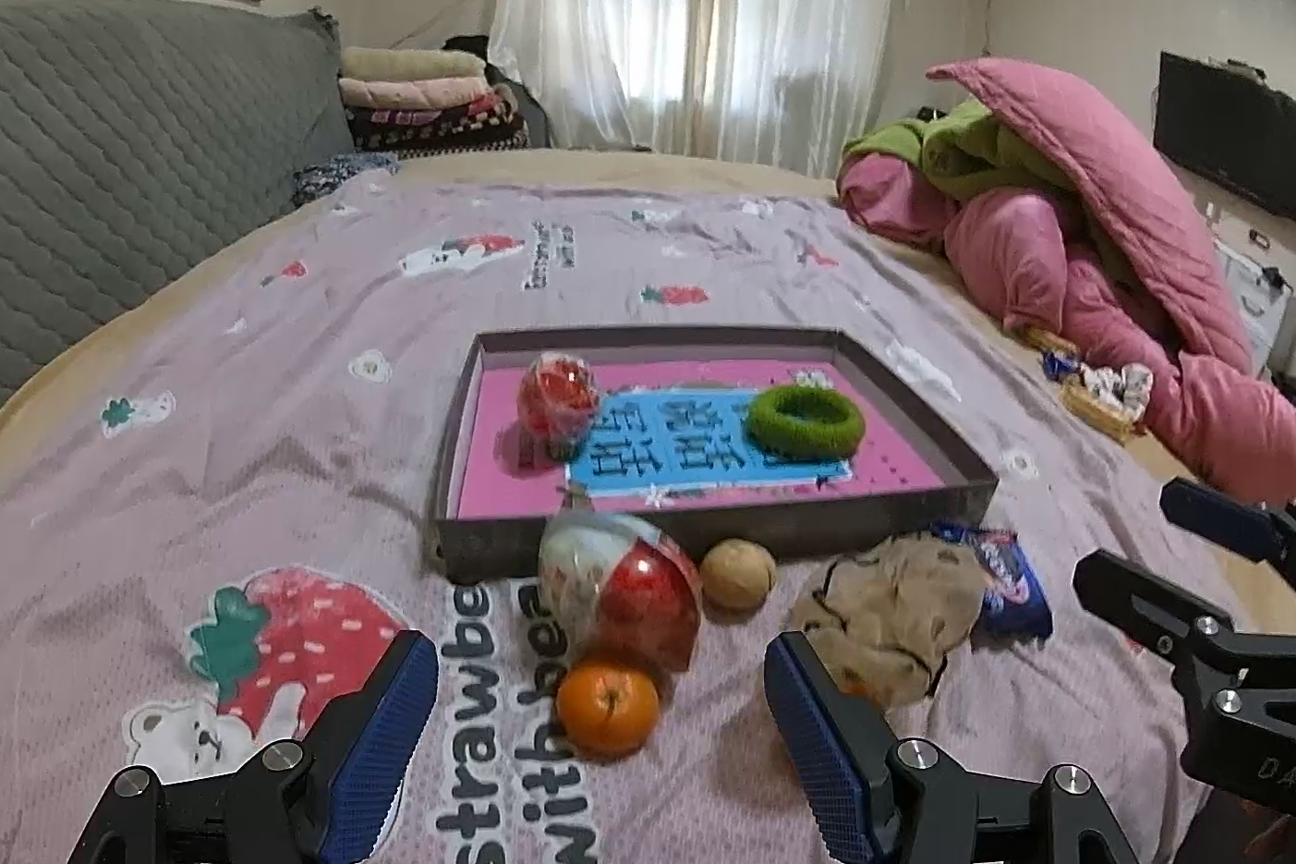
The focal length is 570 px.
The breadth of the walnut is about 3.2 centimeters.
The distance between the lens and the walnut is 23.8 centimeters.
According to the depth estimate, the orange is 19.3 centimeters from the camera.
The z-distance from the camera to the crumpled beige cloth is 17.3 centimeters.
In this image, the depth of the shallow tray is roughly 25.7 centimeters.
